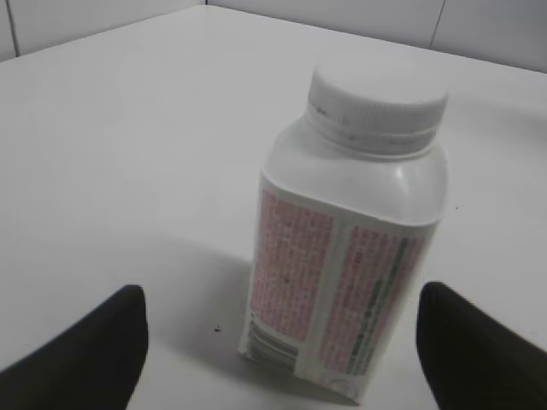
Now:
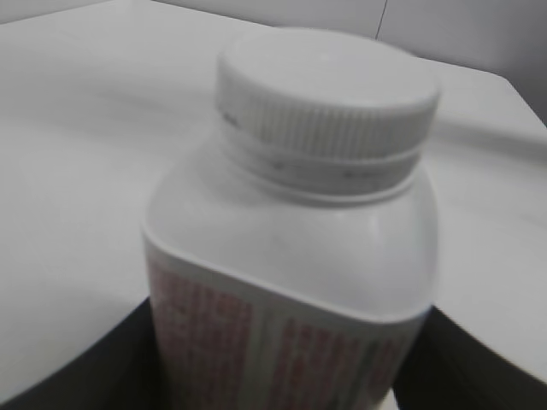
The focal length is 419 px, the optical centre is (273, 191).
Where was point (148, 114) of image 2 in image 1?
[235, 112]
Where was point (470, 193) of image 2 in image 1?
[521, 185]
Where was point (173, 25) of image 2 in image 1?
[245, 31]
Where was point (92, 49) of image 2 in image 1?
[181, 55]
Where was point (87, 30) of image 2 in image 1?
[174, 37]
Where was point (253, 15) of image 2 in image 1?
[315, 20]
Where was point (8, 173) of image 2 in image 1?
[138, 157]
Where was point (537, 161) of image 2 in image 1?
out of view
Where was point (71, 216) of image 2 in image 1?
[190, 191]
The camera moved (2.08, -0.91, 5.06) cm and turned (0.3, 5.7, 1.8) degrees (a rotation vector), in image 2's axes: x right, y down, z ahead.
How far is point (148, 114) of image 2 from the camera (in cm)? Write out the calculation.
Same point in image 1: (235, 112)
Lens distortion: small
With the camera's turn undone = (235, 112) rotated by (-0.3, -5.7, -1.8) degrees = (190, 115)
Shift in x = 190 − 148 = 42 px
Pixels from centre = 190 − 273 = -83 px
Depth = (focal length × move right − pixels from centre × move ahead) / shift = (419 × 2.08 − (-83) × 5.06) / 42 = (871.52 − (-419.98)) / 42 = 1291.5 / 42 = 30.8 cm
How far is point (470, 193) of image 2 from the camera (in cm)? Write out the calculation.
Same point in image 1: (521, 185)
Lens distortion: small
With the camera's turn undone = (521, 185) rotated by (-0.3, -5.7, -1.8) degrees = (467, 181)
Shift in y = 181 − 193 = -12 px
Pixels from centre = 181 − 191 = -10 px
Depth = (focal length × move down − pixels from centre × move ahead) / shift = (419 × (-0.91) − (-10) × 5.06) / (-12) = (-381.29 − (-50.6)) / (-12) = -330.69 / (-12) = 27.6 cm
